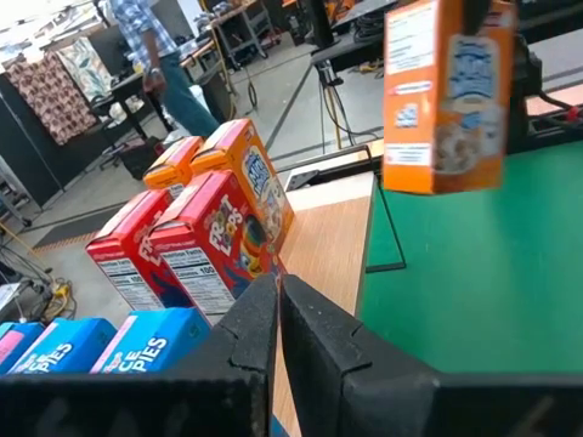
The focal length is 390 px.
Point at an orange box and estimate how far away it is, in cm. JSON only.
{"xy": [447, 67], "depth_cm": 23.5}
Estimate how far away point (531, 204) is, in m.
0.50
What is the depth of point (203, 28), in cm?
459.5
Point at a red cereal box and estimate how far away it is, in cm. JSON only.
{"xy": [209, 238], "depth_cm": 26.1}
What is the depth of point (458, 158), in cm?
25.0
